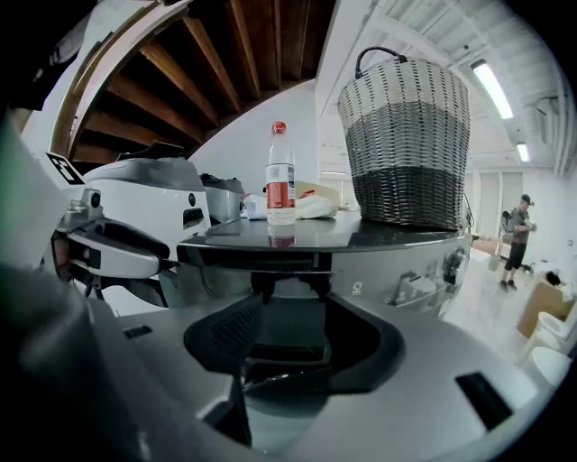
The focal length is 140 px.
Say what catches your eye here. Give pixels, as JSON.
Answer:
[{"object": "wicker basket", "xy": [411, 136]}, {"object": "water bottle", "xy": [279, 176]}]

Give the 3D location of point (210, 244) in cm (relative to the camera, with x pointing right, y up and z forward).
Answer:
(-9.1, -1.9, 13.9)

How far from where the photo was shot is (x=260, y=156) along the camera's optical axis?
145.9cm

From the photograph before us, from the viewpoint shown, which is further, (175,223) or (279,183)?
(175,223)

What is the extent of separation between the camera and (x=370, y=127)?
10.52 inches

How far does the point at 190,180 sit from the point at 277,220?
1.543 feet

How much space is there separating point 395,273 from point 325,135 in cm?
395.1

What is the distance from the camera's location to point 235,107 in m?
1.140

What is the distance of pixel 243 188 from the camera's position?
1.528 metres

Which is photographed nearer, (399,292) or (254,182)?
(399,292)

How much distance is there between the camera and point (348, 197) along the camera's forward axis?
5235 mm

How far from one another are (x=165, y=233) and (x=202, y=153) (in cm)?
154.0

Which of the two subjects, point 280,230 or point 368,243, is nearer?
point 368,243

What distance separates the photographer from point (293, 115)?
1374mm

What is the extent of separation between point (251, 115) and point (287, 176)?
1.684 metres

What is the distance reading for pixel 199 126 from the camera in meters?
1.152

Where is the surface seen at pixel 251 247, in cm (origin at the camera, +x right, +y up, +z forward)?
(-4.2, -2.1, 13.6)

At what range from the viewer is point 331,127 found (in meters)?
2.670
